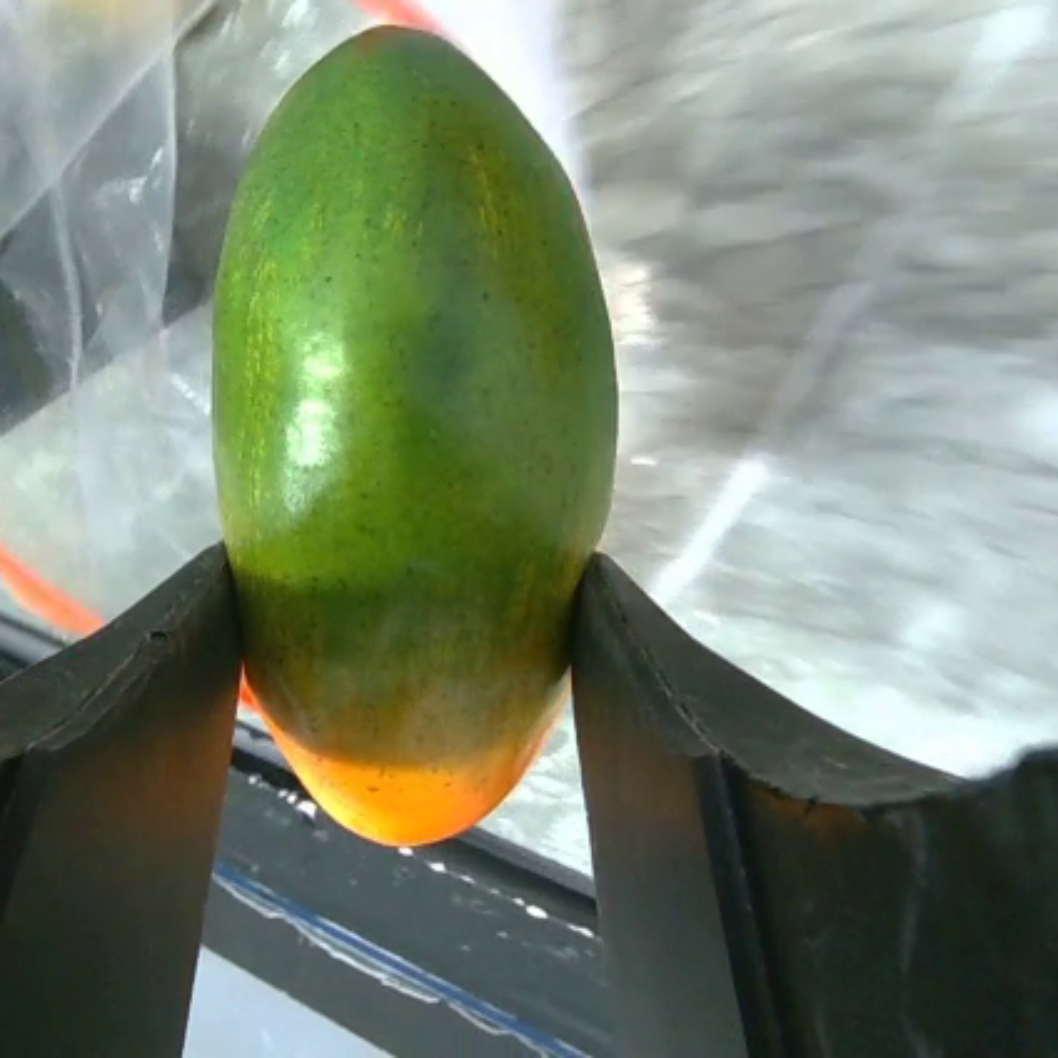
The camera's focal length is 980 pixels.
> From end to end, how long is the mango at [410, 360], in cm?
11.3 centimetres.
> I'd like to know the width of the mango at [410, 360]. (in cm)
5.3 centimetres.
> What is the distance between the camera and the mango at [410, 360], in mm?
111 millimetres.
